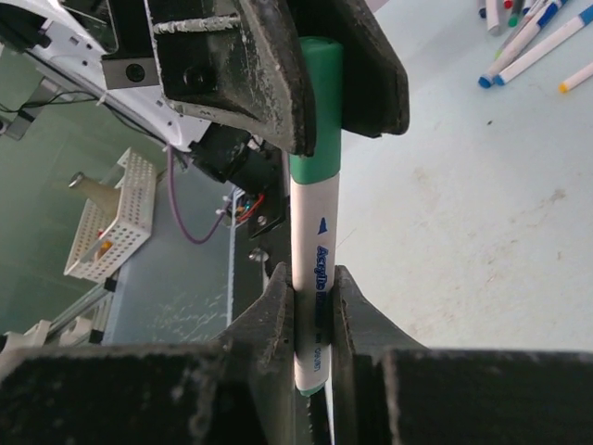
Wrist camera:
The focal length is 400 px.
the point at (257, 306) distance from viewpoint (centimeters):
10
the point at (548, 170) distance from viewpoint (centimeters):
34
the point at (160, 28) distance from viewpoint (centimeters):
12
